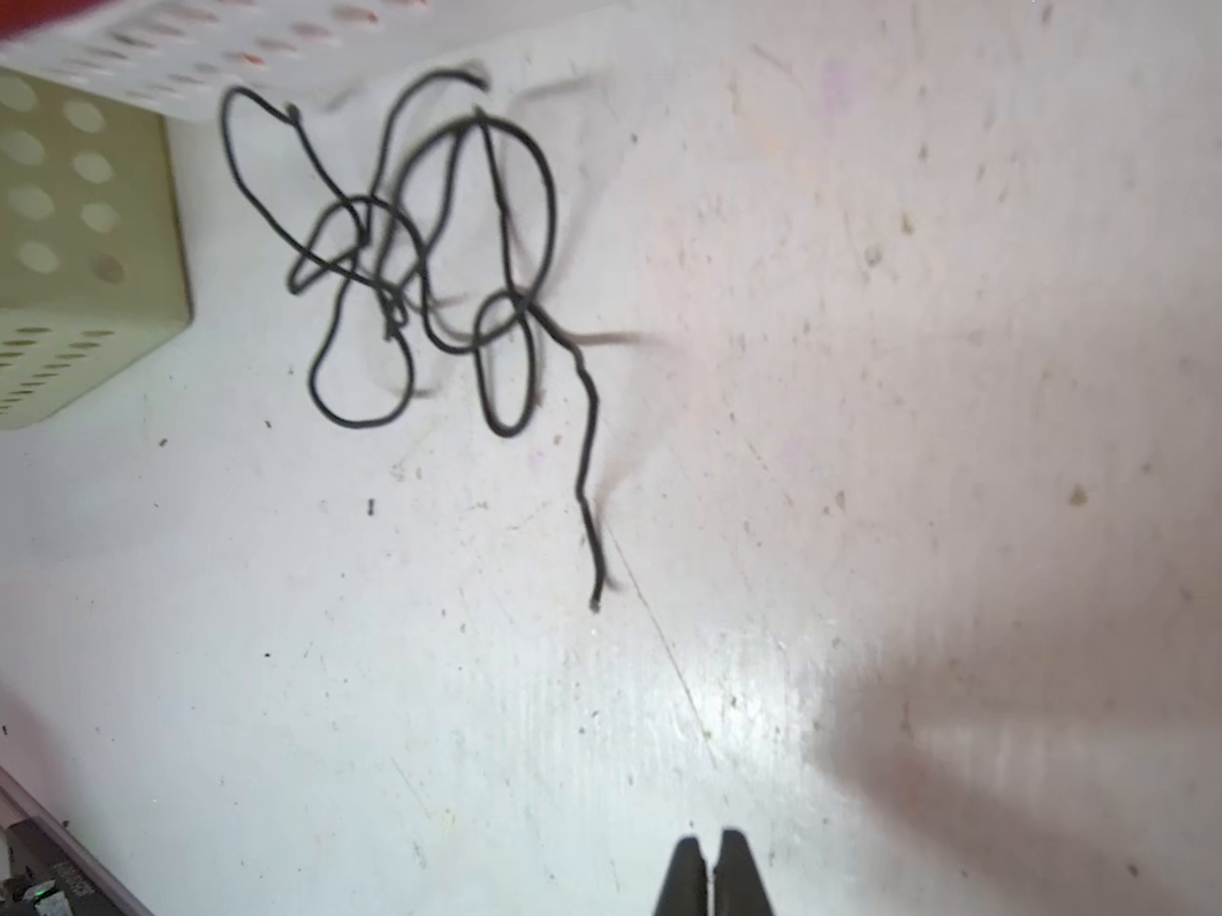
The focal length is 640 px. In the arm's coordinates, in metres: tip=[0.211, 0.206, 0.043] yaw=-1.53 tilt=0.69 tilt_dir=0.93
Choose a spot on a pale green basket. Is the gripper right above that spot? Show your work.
Pale green basket: pixel (7, 274)
Going straight down, the gripper lands at: (776, 786)
Gap right in the picture ~ -0.215 m
Gap up in the picture ~ 0.107 m
Picture right, in the arm's axes = (cos(yaw), sin(yaw)) = (cos(-1.53), sin(-1.53)) = (0.041, -0.999)
Picture up, in the arm's axes = (-sin(yaw), cos(yaw)) = (0.999, 0.041)
Move = gap right * picture right + gap up * picture up = -0.215 * (0.041, -0.999) + 0.107 * (0.999, 0.041) = (0.098, 0.219) m
Goal = tip + move = (0.211, 0.206) + (0.098, 0.219) = (0.309, 0.425) m
Distance to move = sqrt(0.098**2 + 0.219**2) = 0.240 m
Lined up (within 0.02 m)? 0.240 >= 0.02, so no
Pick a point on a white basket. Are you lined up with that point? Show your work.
White basket: pixel (291, 17)
Going straight down, the gripper lands at: (776, 786)
Gap right in the picture ~ -0.084 m
Gap up in the picture ~ 0.136 m
Picture right, in the arm's axes = (cos(yaw), sin(yaw)) = (cos(-1.53), sin(-1.53)) = (0.041, -0.999)
Picture up, in the arm's axes = (-sin(yaw), cos(yaw)) = (0.999, 0.041)
Move = gap right * picture right + gap up * picture up = -0.084 * (0.041, -0.999) + 0.136 * (0.999, 0.041) = (0.132, 0.089) m
Goal = tip + move = (0.211, 0.206) + (0.132, 0.089) = (0.343, 0.295) m
Distance to move = sqrt(0.132**2 + 0.089**2) = 0.159 m
Lined up (within 0.02 m)? 0.159 >= 0.02, so no
